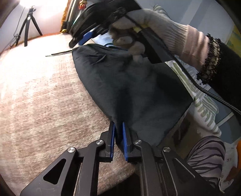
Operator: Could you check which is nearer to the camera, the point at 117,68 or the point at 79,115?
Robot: The nearer to the camera, of the point at 117,68 and the point at 79,115, is the point at 79,115.
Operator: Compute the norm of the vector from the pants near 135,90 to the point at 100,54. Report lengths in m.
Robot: The straight-line distance between the pants near 135,90 and the point at 100,54 is 0.125 meters.
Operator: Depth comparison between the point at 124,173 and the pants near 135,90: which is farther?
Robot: Looking at the point at 124,173 and the pants near 135,90, the one further back is the pants near 135,90.
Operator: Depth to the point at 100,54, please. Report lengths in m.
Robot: The point at 100,54 has a depth from the camera of 0.202 meters.
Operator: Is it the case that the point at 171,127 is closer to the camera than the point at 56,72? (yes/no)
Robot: Yes
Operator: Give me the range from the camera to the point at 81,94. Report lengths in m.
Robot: In camera coordinates, the point at 81,94 has a depth of 0.156 meters.
